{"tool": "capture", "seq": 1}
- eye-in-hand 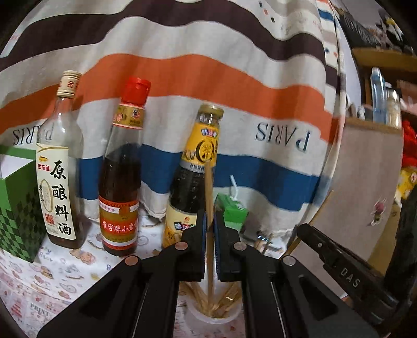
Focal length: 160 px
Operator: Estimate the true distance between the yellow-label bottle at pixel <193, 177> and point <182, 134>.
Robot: 6.0 cm
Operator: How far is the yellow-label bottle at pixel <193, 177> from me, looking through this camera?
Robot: 20.7 cm
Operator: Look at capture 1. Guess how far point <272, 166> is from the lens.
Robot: 26.4 cm
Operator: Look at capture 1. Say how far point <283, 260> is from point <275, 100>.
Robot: 28.1 cm
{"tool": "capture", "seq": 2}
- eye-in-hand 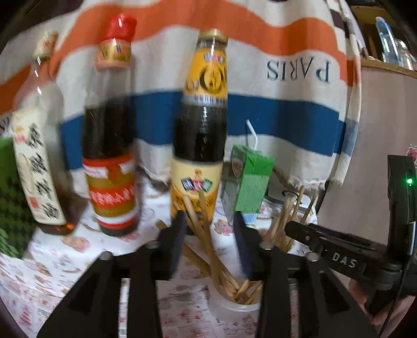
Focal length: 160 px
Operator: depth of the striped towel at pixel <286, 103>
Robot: 21.0 cm
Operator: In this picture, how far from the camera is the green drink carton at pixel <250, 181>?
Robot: 20.1 cm
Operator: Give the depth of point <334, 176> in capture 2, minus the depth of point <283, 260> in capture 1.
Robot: 17.2 cm
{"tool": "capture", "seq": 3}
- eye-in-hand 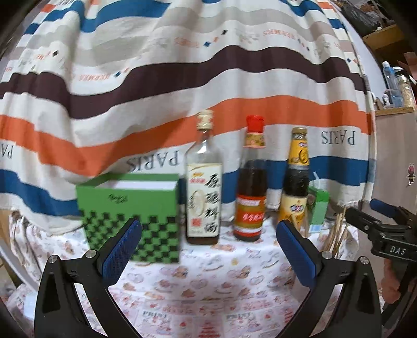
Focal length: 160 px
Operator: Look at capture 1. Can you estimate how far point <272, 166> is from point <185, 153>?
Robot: 15.4 cm
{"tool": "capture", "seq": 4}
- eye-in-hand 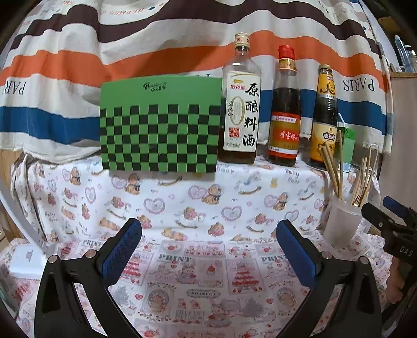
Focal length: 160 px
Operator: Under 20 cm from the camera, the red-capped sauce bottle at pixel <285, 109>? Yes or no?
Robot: No
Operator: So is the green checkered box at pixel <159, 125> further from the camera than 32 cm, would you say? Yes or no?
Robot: No
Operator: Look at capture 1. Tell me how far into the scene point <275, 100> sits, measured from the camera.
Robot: 25.9 cm
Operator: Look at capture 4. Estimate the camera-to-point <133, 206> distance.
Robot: 25.4 cm
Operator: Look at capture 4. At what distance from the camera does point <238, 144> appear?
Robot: 26.9 cm
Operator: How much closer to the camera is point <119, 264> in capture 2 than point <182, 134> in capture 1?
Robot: 15.2 cm
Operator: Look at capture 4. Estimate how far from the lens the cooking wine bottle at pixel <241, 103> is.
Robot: 24.6 cm
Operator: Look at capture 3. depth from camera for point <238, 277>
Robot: 28.8 cm
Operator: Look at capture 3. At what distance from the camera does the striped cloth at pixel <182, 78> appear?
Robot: 29.6 cm
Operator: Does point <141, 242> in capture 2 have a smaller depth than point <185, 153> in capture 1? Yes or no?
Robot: Yes
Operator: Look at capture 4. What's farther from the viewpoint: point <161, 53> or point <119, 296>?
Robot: Point <161, 53>
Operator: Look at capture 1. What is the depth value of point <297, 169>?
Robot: 21.9 cm
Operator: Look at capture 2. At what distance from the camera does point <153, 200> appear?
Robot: 25.3 cm
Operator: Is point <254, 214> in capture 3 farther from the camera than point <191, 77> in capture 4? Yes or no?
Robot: Yes
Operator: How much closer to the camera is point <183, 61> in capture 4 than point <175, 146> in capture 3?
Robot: 8.3 cm
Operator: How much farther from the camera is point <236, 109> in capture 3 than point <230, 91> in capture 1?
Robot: 7.3 cm
